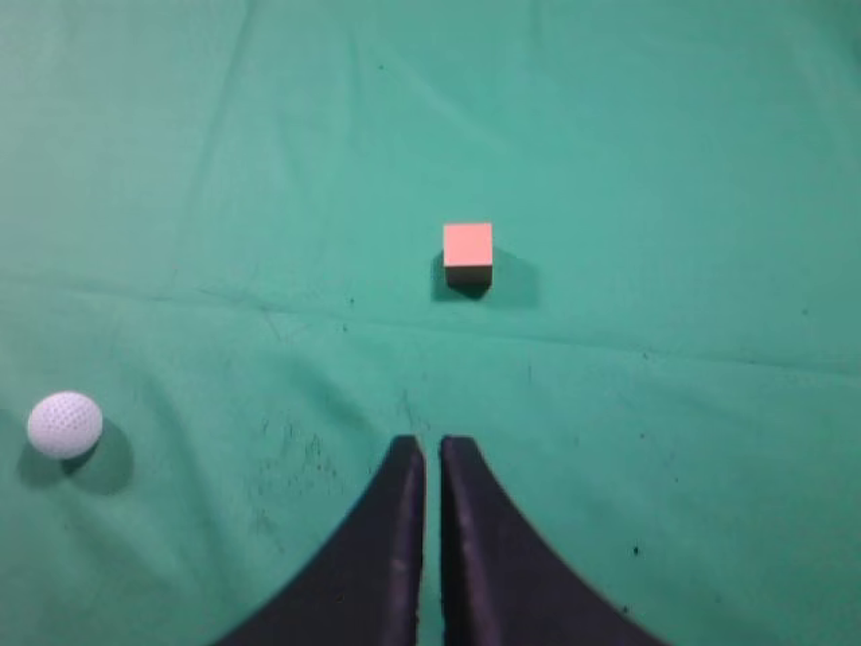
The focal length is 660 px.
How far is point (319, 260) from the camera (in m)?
0.466
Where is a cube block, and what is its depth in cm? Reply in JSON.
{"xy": [470, 248], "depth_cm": 42.3}
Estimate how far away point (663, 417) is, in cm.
40.2
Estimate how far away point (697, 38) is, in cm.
52.0
